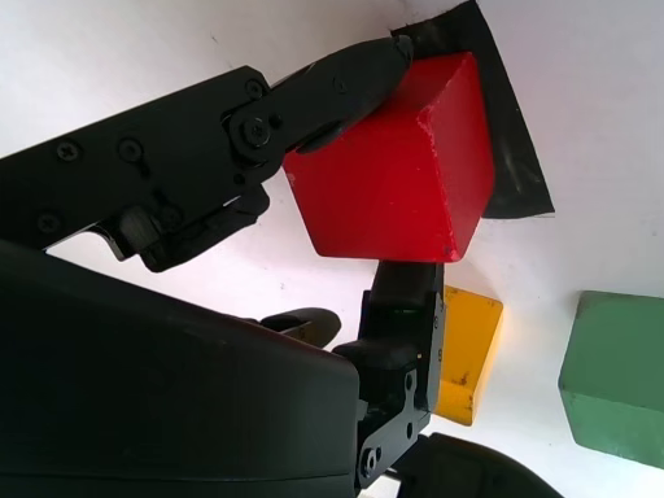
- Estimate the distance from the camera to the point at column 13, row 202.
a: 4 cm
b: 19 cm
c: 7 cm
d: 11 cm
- c: 7 cm
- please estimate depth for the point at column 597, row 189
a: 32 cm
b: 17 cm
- b: 17 cm
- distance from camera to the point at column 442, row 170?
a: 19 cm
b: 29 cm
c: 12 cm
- c: 12 cm
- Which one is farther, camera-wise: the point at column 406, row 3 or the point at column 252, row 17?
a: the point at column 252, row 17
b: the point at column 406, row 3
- a: the point at column 252, row 17
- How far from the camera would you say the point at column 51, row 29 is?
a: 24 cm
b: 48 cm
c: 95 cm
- a: 24 cm
